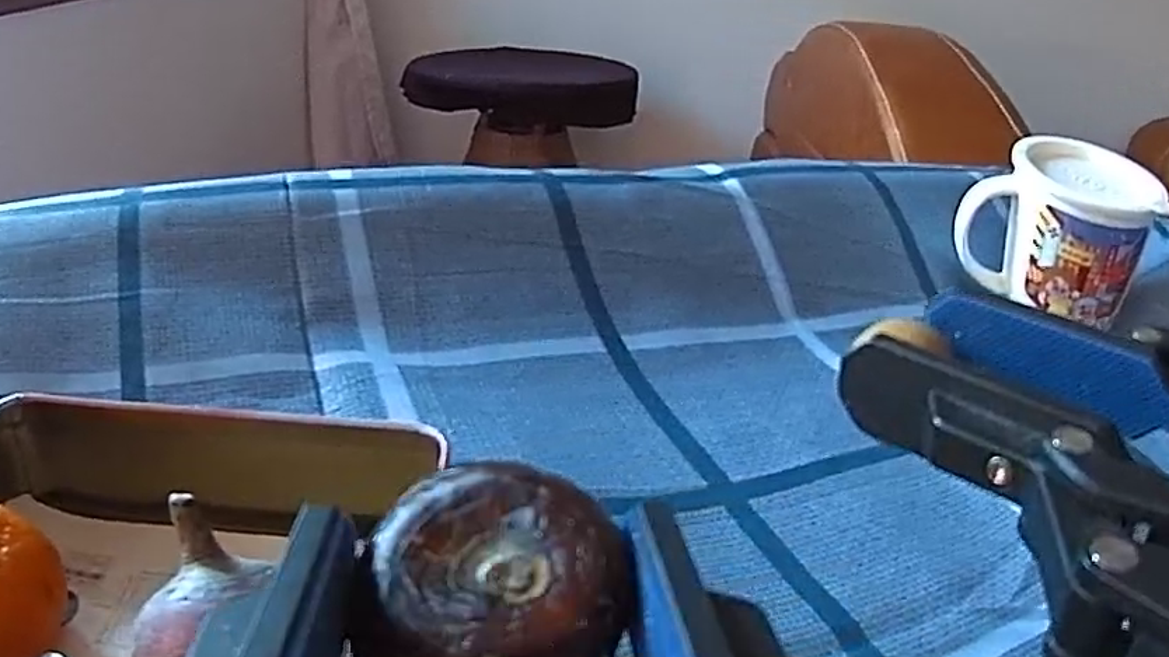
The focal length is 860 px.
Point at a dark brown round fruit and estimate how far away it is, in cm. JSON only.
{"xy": [496, 601], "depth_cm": 10.3}
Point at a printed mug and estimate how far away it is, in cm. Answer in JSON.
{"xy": [1081, 216], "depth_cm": 36.7}
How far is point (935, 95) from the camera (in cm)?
124.7
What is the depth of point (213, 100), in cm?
193.4
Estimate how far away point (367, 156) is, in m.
2.456
